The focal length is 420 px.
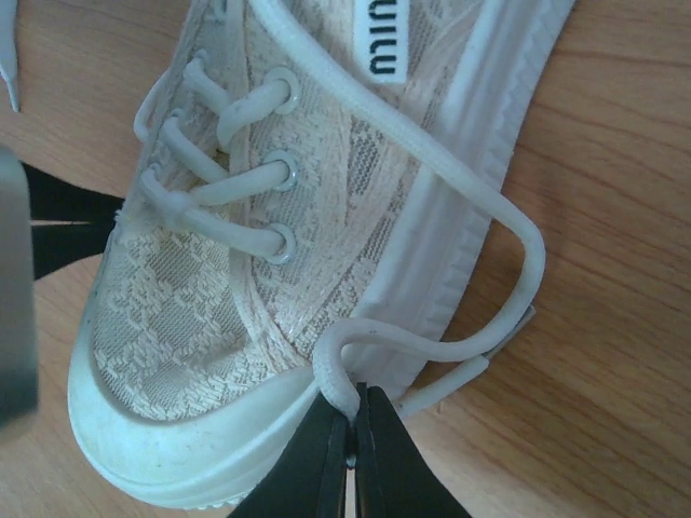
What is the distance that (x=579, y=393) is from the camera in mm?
108

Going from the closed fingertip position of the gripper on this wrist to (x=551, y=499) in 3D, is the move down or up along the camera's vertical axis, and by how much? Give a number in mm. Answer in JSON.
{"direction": "down", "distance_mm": 29}

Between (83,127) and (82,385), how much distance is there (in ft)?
0.503

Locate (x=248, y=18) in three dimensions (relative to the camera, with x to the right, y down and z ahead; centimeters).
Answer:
(-2.0, -5.0, 8.8)

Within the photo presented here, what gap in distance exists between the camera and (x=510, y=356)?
116mm

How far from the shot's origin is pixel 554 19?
0.113 m

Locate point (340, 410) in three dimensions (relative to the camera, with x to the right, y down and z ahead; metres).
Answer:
(-0.001, 0.029, 0.081)

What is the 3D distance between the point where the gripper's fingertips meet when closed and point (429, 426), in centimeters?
4.0

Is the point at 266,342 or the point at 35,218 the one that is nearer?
the point at 266,342

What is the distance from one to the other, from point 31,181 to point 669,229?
0.162m

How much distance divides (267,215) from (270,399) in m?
0.040

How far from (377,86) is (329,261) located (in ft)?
0.123

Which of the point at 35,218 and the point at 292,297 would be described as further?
the point at 35,218

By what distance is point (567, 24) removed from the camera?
0.118m

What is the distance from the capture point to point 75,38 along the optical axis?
0.224 metres

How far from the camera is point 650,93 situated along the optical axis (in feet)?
0.353

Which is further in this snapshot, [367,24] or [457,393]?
[457,393]

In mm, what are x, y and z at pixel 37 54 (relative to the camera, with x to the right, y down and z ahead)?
(-176, -116, 238)

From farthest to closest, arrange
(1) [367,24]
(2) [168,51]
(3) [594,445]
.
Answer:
(2) [168,51]
(3) [594,445]
(1) [367,24]

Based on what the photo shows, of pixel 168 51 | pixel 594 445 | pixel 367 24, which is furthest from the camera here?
pixel 168 51

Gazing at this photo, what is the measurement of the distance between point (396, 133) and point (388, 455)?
59mm

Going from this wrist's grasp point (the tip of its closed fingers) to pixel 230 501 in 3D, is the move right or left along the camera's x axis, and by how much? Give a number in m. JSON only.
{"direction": "left", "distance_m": 0.030}

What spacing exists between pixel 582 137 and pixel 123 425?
0.464 ft

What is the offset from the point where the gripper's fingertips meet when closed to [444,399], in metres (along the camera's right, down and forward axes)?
(0.027, 0.007, 0.027)

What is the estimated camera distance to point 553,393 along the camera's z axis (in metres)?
0.110

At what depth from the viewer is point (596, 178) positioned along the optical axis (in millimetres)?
111

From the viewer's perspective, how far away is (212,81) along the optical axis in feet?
0.311
